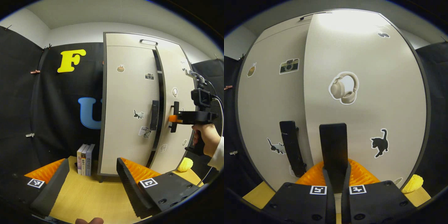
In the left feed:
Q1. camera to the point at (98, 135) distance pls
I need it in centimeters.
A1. 86.0

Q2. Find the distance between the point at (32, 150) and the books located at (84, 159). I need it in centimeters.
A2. 64.8

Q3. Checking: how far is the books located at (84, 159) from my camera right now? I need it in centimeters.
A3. 56.8

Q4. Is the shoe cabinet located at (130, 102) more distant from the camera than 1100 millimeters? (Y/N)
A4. N

